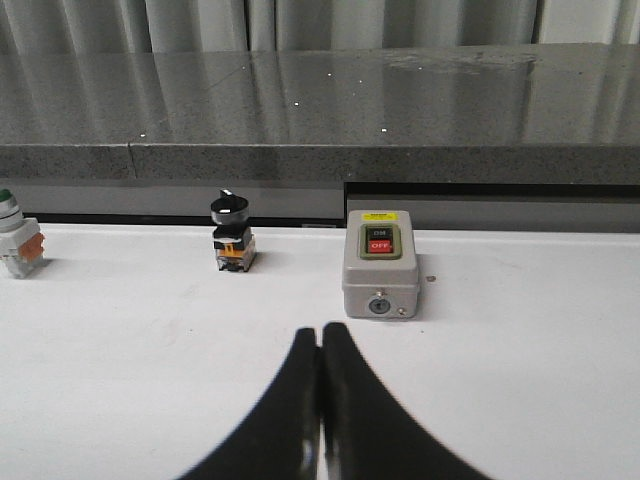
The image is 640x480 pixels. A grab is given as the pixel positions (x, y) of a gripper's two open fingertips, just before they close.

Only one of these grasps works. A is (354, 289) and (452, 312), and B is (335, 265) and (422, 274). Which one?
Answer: B

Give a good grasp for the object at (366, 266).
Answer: [[332, 264], [425, 266]]

